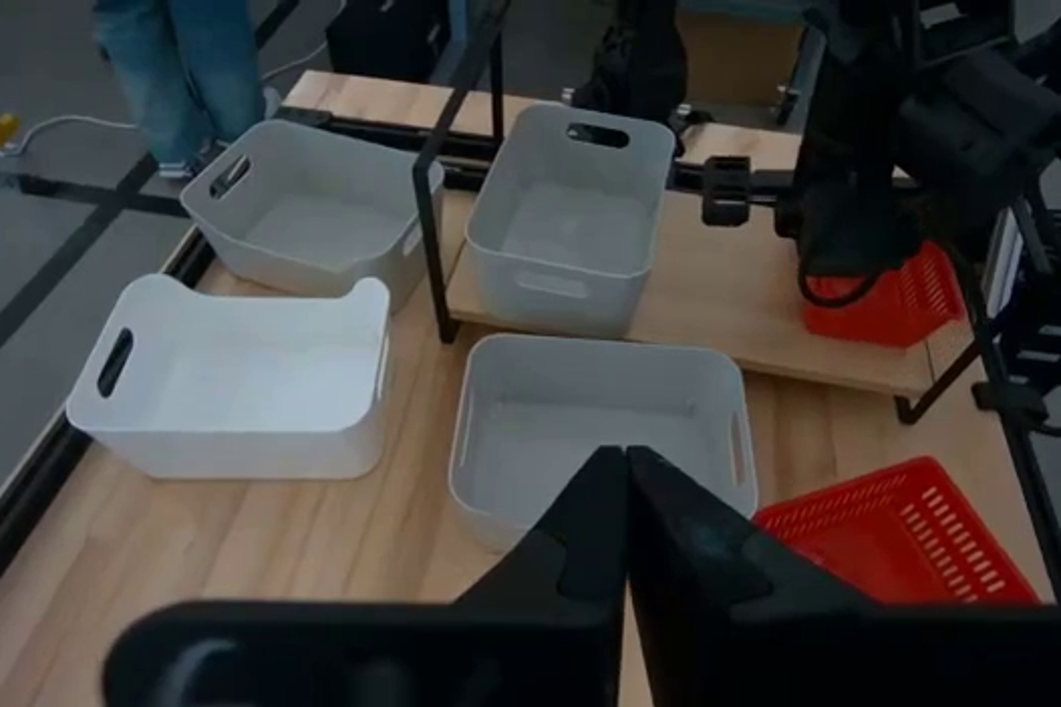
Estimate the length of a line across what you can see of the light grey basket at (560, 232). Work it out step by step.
True size ≈ 16.0 cm
Edge pixels: (478, 203), (654, 236)
Size in the image = sqrt((654 - 478)^2 + (236 - 203)^2) = 179 px
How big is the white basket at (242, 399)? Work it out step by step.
True size ≈ 20.6 cm
Edge pixels: (82, 373), (386, 382)
Size in the image = sqrt((386 - 82)^2 + (382 - 373)^2) = 304 px
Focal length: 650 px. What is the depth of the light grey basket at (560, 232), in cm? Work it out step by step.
Depth = focal length * true size / size in the image = 650 * 16.0 / 179 = 58.1 cm
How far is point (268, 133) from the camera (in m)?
0.625
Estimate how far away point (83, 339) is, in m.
1.571
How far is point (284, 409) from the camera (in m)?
0.509
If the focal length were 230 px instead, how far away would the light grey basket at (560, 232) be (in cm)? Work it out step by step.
Depth = focal length * true size / size in the image = 230 * 16.0 / 179 = 20.6 cm
